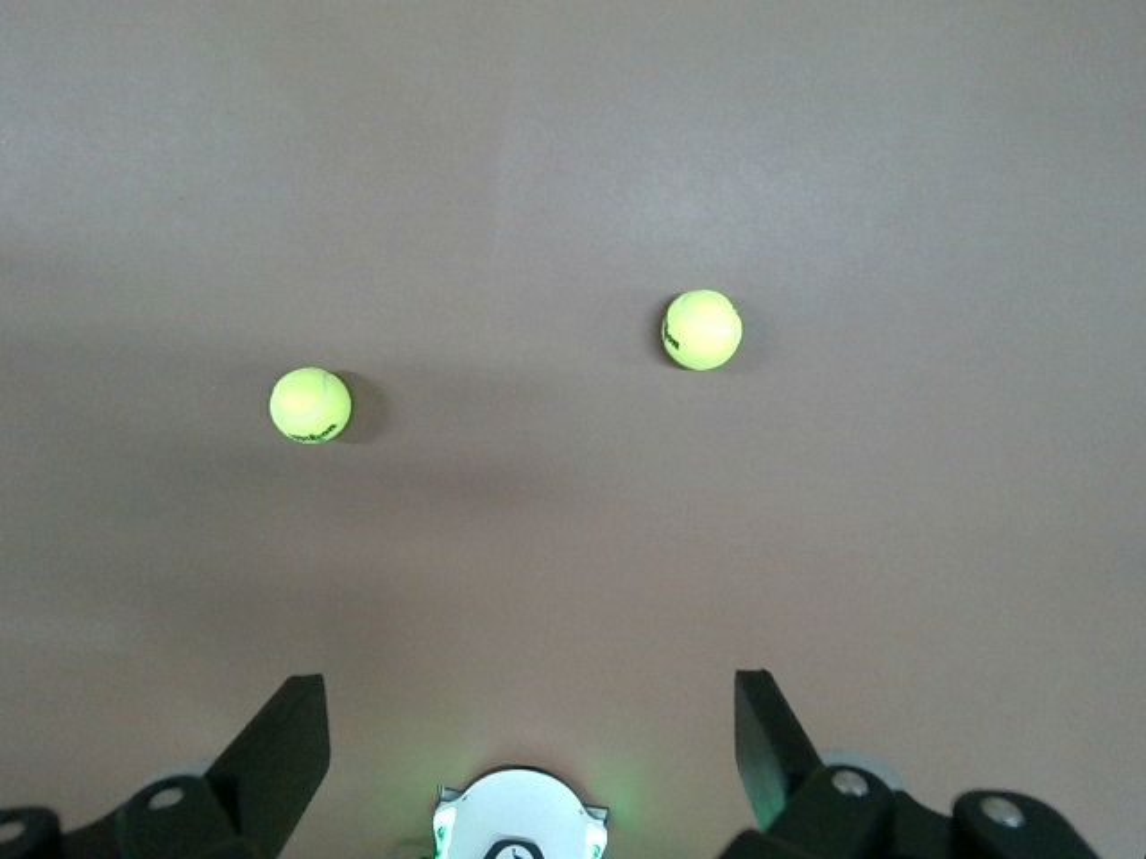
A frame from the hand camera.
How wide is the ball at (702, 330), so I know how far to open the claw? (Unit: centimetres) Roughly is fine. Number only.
7
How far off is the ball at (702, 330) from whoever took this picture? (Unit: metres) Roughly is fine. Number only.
0.58
